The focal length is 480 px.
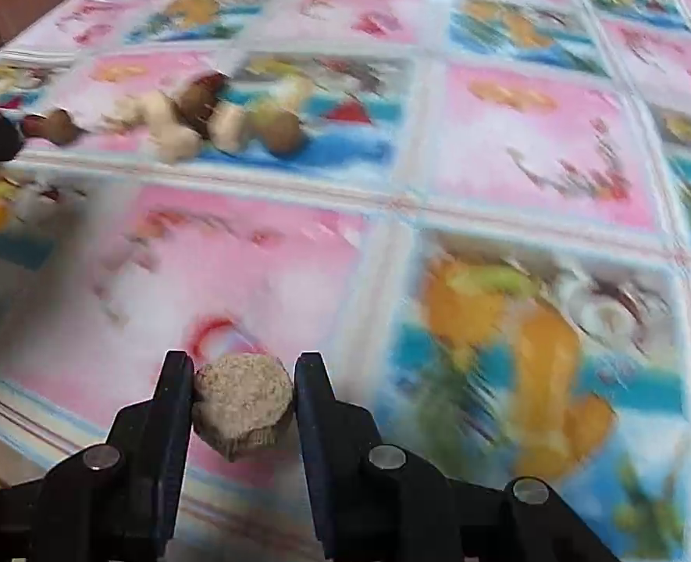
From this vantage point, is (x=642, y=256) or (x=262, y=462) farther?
(x=642, y=256)

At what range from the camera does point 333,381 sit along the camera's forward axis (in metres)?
0.164

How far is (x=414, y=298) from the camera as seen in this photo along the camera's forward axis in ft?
0.605

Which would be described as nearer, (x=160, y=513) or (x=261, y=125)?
(x=160, y=513)

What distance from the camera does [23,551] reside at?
5.8cm

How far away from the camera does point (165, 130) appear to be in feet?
0.789

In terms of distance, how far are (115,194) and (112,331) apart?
0.296ft

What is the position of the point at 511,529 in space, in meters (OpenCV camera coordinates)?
(0.029, 0.041, 0.069)

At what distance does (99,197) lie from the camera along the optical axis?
228 mm

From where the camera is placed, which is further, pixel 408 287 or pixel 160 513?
pixel 408 287

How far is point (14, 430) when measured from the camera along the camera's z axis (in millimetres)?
145

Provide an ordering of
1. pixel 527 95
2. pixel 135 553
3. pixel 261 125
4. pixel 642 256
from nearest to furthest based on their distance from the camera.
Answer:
pixel 135 553, pixel 642 256, pixel 261 125, pixel 527 95

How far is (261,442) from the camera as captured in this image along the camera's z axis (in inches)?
4.40

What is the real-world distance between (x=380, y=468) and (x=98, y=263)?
17.3 centimetres

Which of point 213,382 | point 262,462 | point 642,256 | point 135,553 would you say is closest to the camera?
point 135,553

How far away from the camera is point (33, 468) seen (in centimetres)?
13.6

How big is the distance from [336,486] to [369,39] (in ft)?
1.050

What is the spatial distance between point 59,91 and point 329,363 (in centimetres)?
32.0

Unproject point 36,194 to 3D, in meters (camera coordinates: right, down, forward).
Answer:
(-0.177, -0.049, 0.233)

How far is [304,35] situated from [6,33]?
1674 mm

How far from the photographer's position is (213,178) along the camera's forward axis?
232 mm

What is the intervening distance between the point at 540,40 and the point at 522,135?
0.453 ft

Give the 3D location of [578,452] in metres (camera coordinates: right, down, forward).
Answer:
(0.081, 0.058, 0.143)
